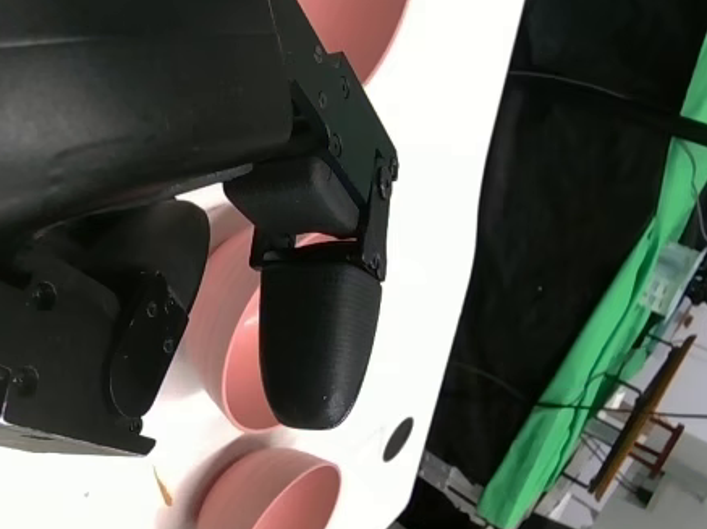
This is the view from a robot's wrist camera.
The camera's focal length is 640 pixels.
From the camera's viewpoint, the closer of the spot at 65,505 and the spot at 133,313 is the spot at 133,313.
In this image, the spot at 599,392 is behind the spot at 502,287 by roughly 194 mm.
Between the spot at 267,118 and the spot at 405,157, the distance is 378 mm.
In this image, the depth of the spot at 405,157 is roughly 458 mm.
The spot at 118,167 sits 67 mm from the camera.
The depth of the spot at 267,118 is 87 mm.
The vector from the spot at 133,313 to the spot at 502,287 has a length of 943 mm.
